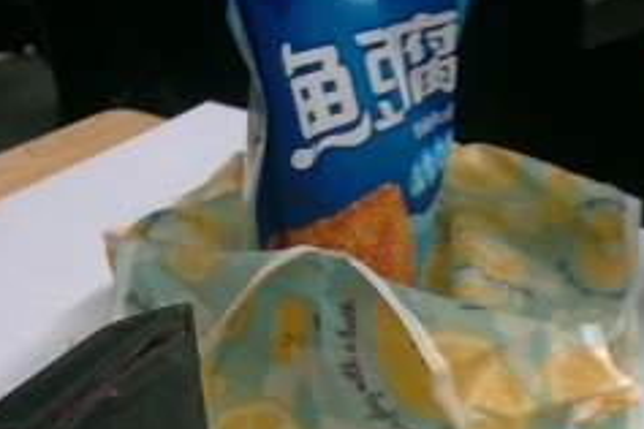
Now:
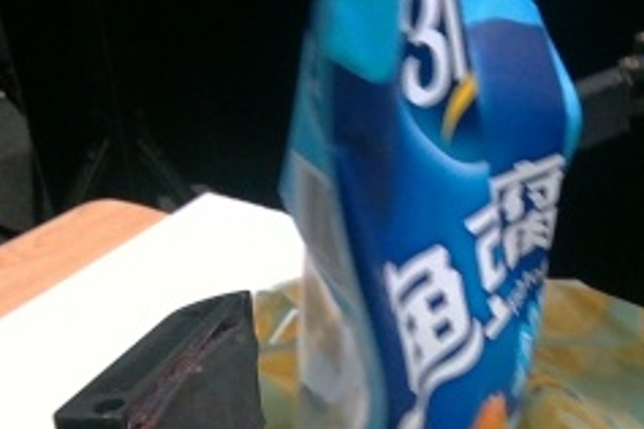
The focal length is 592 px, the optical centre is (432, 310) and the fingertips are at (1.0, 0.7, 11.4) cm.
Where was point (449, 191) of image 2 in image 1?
[340, 7]
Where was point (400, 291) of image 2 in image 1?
[295, 62]
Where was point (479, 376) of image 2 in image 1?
[369, 154]
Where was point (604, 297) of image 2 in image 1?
[518, 155]
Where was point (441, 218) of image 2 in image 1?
[332, 26]
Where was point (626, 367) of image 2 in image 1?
[547, 227]
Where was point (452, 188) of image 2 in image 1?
[342, 6]
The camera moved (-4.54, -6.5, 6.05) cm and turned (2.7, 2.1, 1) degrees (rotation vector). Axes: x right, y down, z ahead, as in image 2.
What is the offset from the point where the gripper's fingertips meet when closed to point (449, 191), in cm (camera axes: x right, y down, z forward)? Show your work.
In image 1: (340, 7)
Lens distortion: small
Corrected for the turn = (340, 7) rotated by (-2.7, -2.1, -1) degrees = (315, 41)
Shift in y = 41 - 191 = -150 px
Pixels from centre = 41 - 310 = -269 px
Depth = (focal length × move down - pixels from centre × move ahead) / shift = (592 × (-6.5) - (-269) × 6.05) / (-150) = (-3848 - (-1627.45)) / (-150) = -2220.55 / (-150) = 14.8 cm
Right of the camera = (x - centre x) × depth / focal length = (449 - 432) × 14.8 / 592 = 0.4 cm
Down from the camera = (y - centre y) × depth / focal length = (191 - 310) × 14.8 / 592 = -3.0 cm
From the fingertips = (right, down, depth) - fingertips = (0.4, -3.0, 14.8) - (1.0, 0.7, 11.4) = (-0.6, -3.7, 3.4) cm
Between the fingers? no
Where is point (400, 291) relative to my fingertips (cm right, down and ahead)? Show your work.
In image 1: (295, 62)
Lens distortion: small
Corrected for the turn = (295, 62) rotated by (-2.7, -2.1, -1) degrees = (271, 95)
Shift in y = 95 - 291 = -196 px
Pixels from centre = 95 - 310 = -215 px
Depth = (focal length × move down - pixels from centre × move ahead) / shift = (592 × (-6.5) - (-215) × 6.05) / (-196) = (-3848 - (-1300.75)) / (-196) = -2547.25 / (-196) = 13.0 cm
Right of the camera = (x - centre x) × depth / focal length = (400 - 432) × 13.0 / 592 = -0.7 cm
Down from the camera = (y - centre y) × depth / focal length = (291 - 310) × 13.0 / 592 = -0.4 cm
From the fingertips = (right, down, depth) - fingertips = (-0.7, -0.4, 13.0) - (1.0, 0.7, 11.4) = (-1.7, -1.1, 1.6) cm
Between the fingers? no
